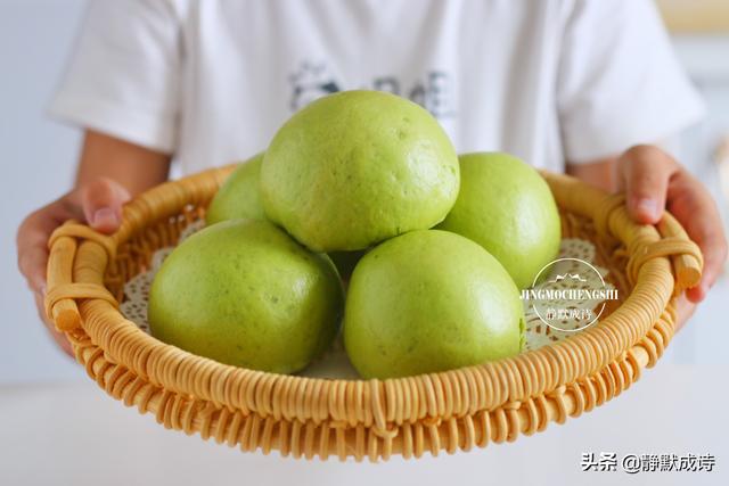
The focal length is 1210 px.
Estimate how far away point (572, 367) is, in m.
0.486
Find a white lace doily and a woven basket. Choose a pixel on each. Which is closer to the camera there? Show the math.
White lace doily: at (338, 354), depth ~ 56.2 cm
Woven basket: at (365, 403), depth ~ 46.6 cm
Comparison: 46.6 < 56.2
Answer: woven basket
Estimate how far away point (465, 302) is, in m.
0.504
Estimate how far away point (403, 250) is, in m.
0.519
